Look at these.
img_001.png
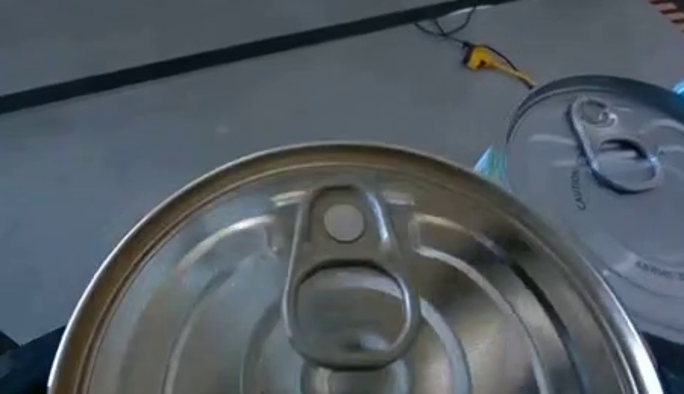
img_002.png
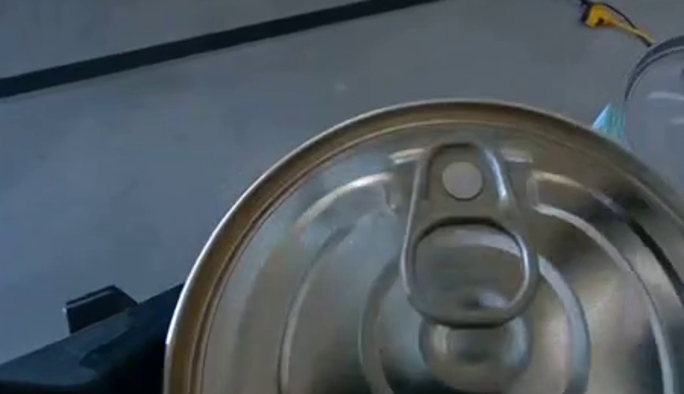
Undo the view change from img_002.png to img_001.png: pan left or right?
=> left
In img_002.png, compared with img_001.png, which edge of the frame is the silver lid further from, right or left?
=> left
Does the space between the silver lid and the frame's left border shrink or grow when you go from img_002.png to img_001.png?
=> shrink
